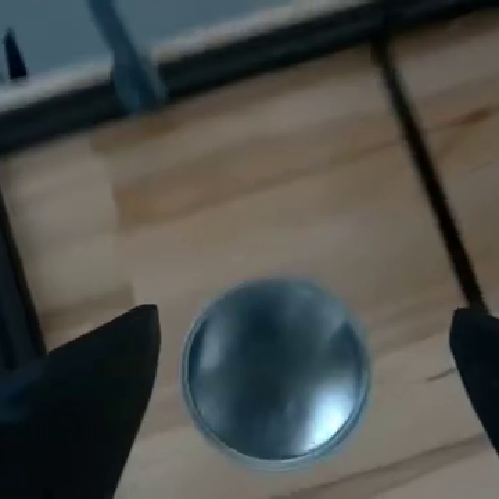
- the can lateral position vs fingertips (inches): left by 0.4
- gripper-frame up/down to the can (inches): down by 1.4
- the can along-axis offset from the jaw tips (inches): 1.5
